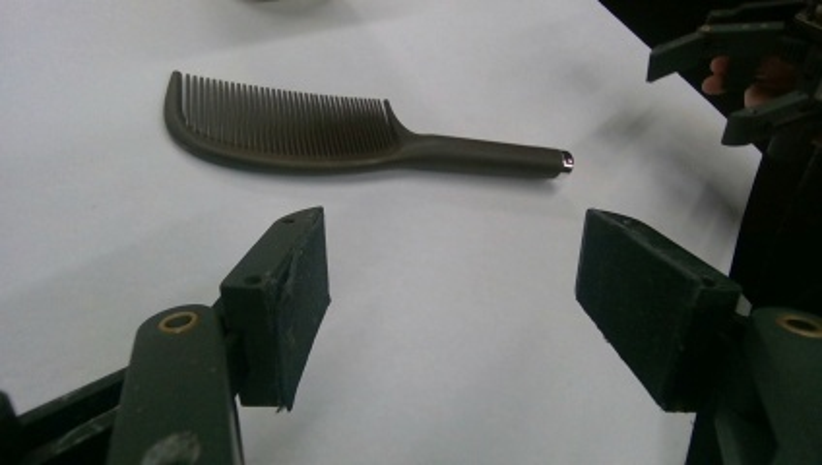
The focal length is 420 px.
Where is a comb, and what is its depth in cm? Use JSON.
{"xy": [330, 132], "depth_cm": 20.6}
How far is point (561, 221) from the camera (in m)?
0.26
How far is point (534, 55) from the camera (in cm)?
35.6
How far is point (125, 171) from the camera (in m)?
0.16
